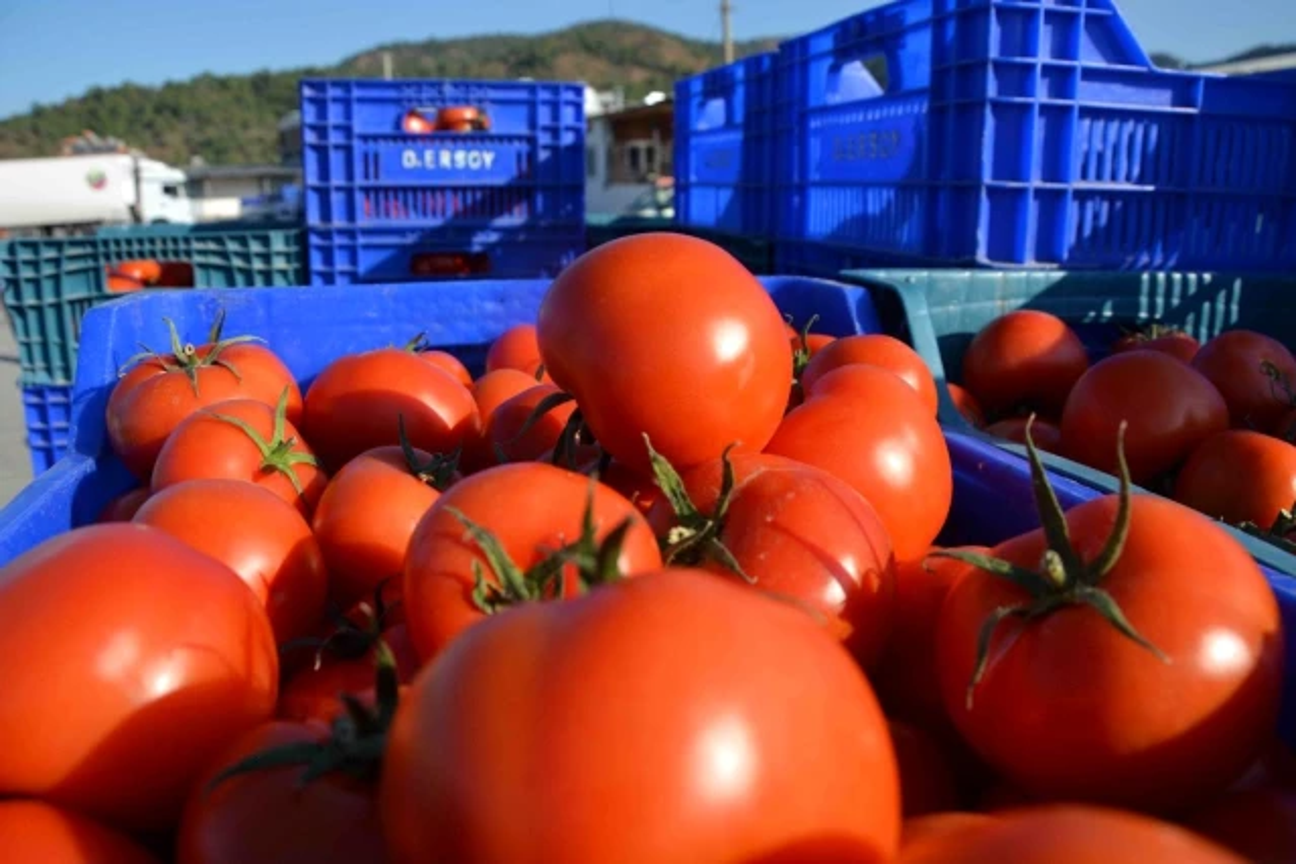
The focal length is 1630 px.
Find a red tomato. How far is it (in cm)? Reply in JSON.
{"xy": [1112, 680], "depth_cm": 35.9}
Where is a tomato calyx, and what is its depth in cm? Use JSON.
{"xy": [1057, 566], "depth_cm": 36.8}
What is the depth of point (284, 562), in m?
0.429
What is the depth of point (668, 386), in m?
0.417
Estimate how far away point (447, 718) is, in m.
0.327
